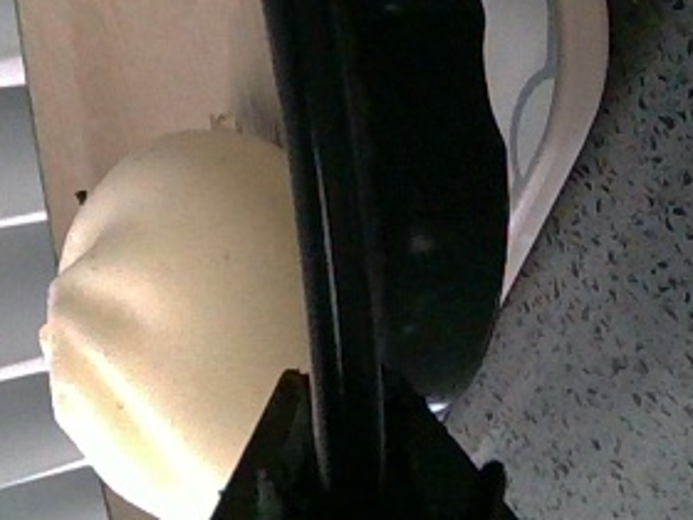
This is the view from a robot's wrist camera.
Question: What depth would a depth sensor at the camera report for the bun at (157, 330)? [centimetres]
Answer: 12.4 cm

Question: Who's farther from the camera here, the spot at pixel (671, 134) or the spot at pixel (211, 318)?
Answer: the spot at pixel (671, 134)

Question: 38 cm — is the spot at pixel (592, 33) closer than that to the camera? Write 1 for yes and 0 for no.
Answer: 1

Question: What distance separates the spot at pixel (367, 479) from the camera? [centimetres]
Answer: 7.9 cm

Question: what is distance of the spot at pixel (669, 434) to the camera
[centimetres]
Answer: 17.2 cm

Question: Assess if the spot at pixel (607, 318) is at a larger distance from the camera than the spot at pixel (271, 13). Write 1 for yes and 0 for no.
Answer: 1

